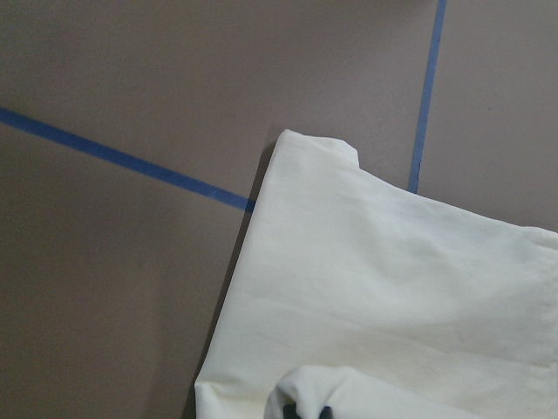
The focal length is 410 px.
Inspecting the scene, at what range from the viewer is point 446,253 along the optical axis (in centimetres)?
34.8

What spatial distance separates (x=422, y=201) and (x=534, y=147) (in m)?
0.16

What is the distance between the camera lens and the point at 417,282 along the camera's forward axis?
33.2 cm

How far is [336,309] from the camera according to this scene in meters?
0.31

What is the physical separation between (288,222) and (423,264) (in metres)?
0.12

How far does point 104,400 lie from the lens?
25.1 centimetres

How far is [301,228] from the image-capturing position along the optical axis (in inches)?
12.49

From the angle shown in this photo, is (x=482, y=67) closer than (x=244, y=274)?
No

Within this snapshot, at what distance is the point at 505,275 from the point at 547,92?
22.5 centimetres

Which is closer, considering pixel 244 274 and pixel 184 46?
pixel 244 274

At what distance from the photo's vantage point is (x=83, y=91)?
11.73 inches

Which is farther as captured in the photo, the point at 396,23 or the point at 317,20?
the point at 396,23

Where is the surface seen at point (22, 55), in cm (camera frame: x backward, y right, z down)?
(-29.2, -18.6, -11.3)

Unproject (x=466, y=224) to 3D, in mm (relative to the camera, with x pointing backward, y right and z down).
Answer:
(-363, 168, 12)

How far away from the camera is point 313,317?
301 mm

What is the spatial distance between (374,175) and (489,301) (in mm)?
146

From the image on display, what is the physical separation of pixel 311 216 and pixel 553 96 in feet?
1.08

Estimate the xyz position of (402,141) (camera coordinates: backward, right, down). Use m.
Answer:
(-0.369, 0.112, -0.064)

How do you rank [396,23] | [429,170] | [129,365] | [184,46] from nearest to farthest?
[129,365] < [184,46] < [429,170] < [396,23]

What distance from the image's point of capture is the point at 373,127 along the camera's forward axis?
364 mm

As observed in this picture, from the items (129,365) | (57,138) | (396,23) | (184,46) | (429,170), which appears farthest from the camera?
(396,23)

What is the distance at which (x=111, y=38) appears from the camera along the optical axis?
31.5 cm

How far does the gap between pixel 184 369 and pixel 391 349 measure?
154 mm
